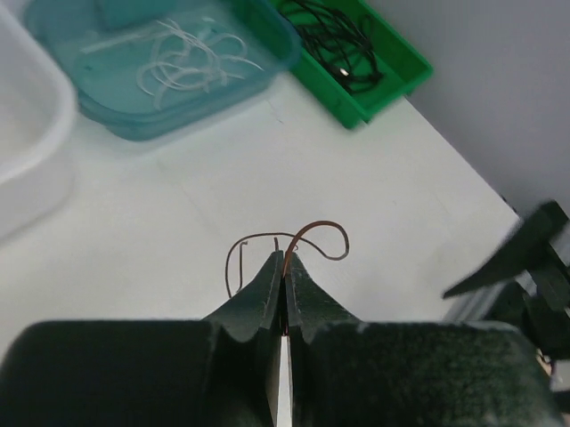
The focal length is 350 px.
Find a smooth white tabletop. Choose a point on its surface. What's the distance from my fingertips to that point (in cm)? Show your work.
Where the fingertips would meet: at (283, 259), depth ≈ 14.9 cm
Smooth white tabletop: at (401, 231), depth ≈ 58.2 cm
Forward = object depth − fingertip depth = 58.2 − 14.9 = 43.3 cm
Right of the fingertips ≈ 19.2 cm
Down from the fingertips ≈ 0.4 cm
Distance = √(forward² + right² + down²) = √(43.3² + 19.2² + 0.4²) = 47.4 cm
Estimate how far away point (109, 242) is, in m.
0.437
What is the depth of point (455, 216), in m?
0.635
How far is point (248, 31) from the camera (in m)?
0.655
